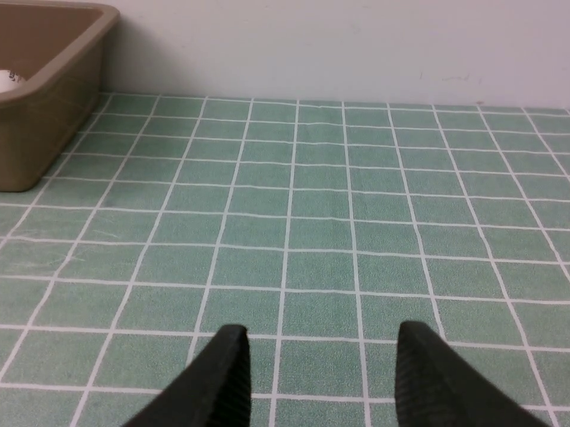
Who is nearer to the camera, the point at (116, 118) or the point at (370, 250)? the point at (370, 250)
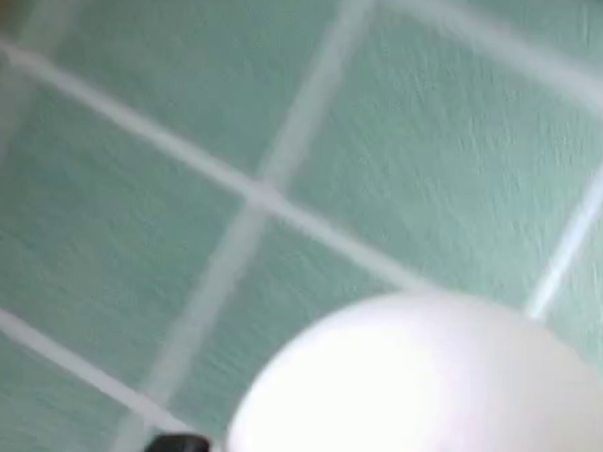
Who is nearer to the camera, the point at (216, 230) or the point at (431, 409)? the point at (431, 409)
